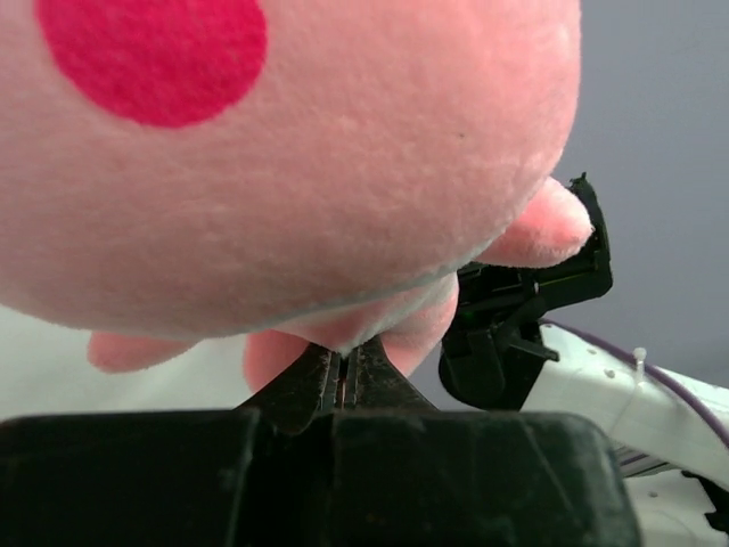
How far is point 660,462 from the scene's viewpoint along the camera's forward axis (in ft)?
1.094

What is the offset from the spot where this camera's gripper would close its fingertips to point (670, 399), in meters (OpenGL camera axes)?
(0.204, -0.062, -0.139)

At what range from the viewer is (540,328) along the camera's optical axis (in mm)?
316

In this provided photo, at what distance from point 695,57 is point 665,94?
0.127 feet

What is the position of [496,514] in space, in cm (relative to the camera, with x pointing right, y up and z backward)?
(0.9, -1.6, -2.9)

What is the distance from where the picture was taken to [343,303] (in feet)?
0.251

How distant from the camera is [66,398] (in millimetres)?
337

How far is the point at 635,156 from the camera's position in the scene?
0.502m

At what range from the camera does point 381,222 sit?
0.219ft

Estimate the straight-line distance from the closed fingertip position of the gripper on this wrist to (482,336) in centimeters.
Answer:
15.4

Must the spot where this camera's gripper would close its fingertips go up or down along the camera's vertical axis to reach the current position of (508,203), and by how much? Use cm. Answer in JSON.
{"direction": "up", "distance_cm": 2.9}

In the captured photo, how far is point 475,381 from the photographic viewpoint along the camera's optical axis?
29.1 centimetres

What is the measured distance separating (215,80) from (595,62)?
549 mm

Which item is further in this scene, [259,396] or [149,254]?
[259,396]

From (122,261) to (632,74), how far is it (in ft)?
1.862

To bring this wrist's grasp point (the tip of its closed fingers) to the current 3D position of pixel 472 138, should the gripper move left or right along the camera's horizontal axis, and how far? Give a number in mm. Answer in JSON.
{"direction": "right", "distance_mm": 21}

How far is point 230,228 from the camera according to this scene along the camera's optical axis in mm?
61

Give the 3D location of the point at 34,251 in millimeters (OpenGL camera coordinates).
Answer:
(-46, 4, -61)

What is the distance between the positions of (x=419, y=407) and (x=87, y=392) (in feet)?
1.202

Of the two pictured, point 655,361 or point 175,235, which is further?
point 655,361

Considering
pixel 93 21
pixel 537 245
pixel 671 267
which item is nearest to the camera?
pixel 93 21

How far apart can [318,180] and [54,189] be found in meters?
0.033

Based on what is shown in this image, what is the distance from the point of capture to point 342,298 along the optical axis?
0.245ft

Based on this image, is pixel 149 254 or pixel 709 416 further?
pixel 709 416

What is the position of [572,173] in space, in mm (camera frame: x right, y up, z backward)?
(243, 126, -526)

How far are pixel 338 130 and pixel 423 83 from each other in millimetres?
13

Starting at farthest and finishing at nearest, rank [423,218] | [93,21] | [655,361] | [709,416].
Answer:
[655,361] > [709,416] > [423,218] > [93,21]
